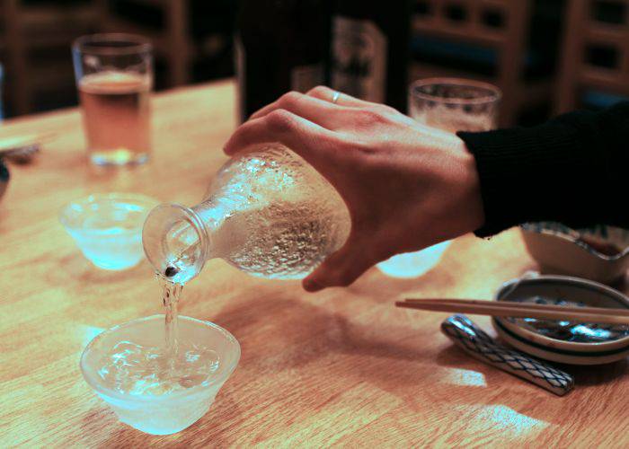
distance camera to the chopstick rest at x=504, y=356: 55.1 cm
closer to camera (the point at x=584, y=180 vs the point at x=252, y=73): the point at x=584, y=180
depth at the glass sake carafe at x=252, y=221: 54.4 cm
